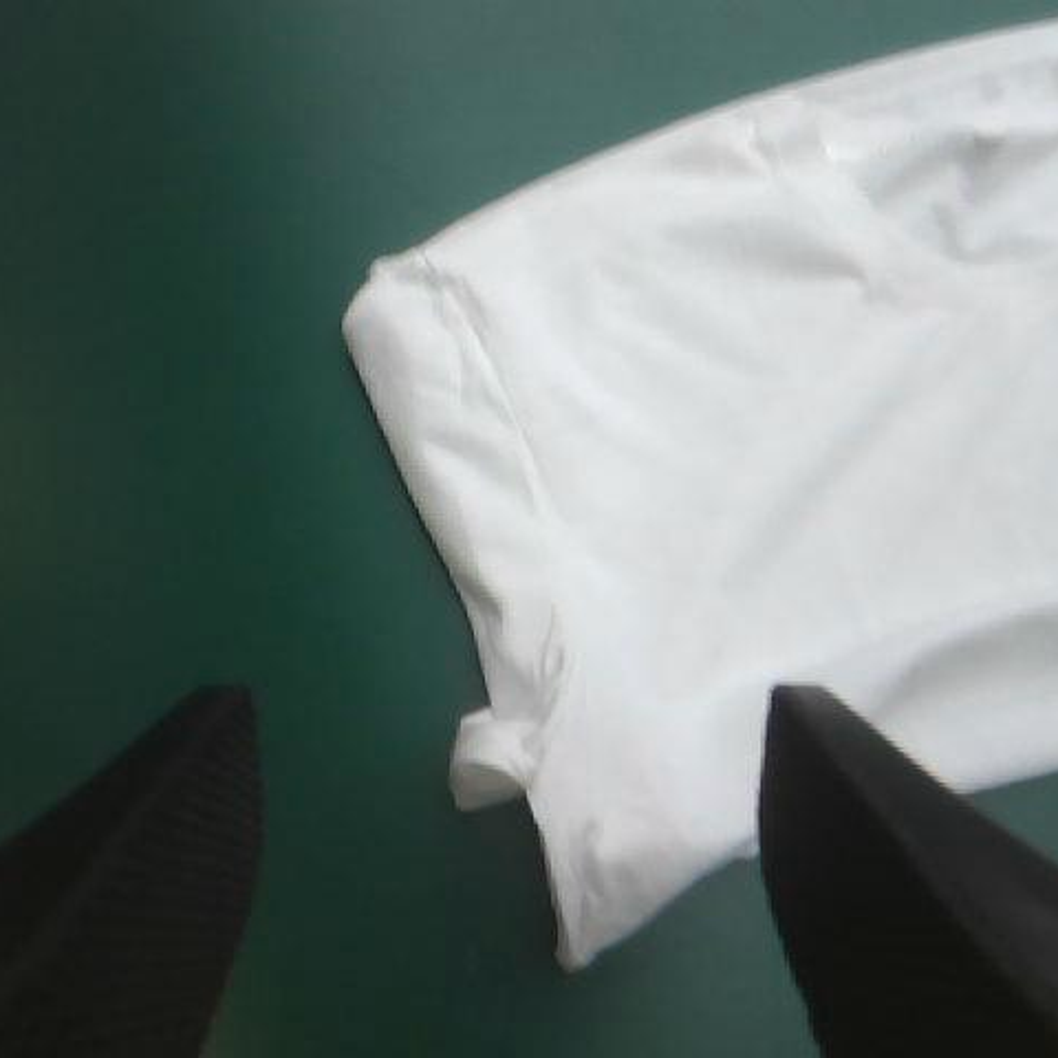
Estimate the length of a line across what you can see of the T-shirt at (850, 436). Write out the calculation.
True span ≈ 30.0 cm
Opposite edges: (729, 106), (980, 788)
Span in pixels = √((980 - 729)² + (788 - 106)²) = 727 px
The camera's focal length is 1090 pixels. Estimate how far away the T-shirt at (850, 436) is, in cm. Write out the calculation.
Depth = focal length · true span / span in pixels = 1090 · 30.0 / 727 = 45.0 cm
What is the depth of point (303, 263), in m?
0.463
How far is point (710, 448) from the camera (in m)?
0.417
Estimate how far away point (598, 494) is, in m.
0.406
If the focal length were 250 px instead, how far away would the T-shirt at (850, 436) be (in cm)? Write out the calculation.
Depth = focal length · true span / span in pixels = 250 · 30.0 / 727 = 10.3 cm
